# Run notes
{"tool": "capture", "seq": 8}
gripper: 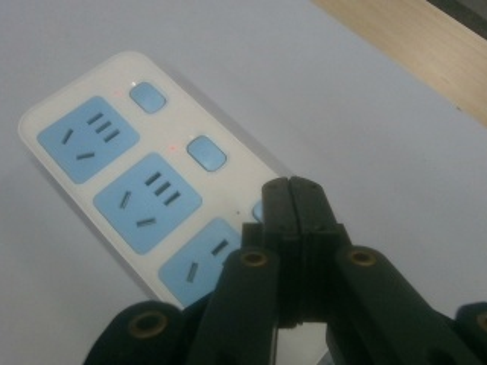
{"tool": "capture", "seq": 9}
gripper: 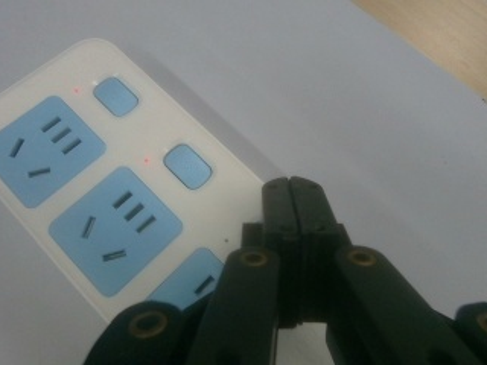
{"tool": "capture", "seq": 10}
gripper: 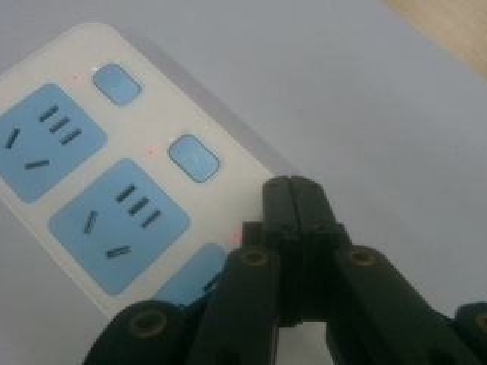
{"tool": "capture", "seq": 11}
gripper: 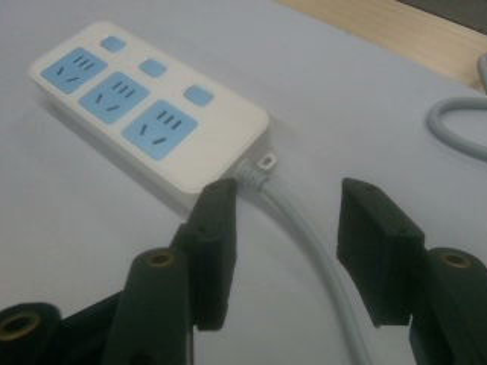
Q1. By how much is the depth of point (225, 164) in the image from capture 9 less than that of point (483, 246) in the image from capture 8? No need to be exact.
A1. 4 centimetres

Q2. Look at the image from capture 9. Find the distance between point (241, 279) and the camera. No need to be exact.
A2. 7 centimetres

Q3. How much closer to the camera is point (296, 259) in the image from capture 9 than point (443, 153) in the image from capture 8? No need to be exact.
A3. 11 centimetres

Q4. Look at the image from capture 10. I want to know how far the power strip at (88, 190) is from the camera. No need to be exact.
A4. 11 centimetres

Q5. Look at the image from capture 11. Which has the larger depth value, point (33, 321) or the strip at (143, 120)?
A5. the strip at (143, 120)

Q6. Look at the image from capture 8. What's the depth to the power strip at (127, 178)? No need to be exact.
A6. 15 centimetres

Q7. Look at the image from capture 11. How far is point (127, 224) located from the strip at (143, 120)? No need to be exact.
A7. 6 centimetres

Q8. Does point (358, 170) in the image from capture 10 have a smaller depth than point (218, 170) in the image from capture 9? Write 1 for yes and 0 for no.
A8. 0

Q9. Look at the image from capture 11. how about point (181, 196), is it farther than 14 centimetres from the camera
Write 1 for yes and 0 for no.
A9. 1

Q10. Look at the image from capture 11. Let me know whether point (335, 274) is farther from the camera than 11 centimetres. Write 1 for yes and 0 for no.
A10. 1

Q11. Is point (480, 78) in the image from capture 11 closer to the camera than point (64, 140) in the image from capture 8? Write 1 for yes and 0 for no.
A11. 0

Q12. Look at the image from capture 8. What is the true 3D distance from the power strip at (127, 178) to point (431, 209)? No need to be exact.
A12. 16 centimetres

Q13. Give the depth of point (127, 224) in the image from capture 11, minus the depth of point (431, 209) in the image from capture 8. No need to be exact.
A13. 3 centimetres

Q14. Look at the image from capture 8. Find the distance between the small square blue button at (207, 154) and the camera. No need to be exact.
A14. 15 centimetres

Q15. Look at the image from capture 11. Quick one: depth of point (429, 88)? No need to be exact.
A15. 24 centimetres

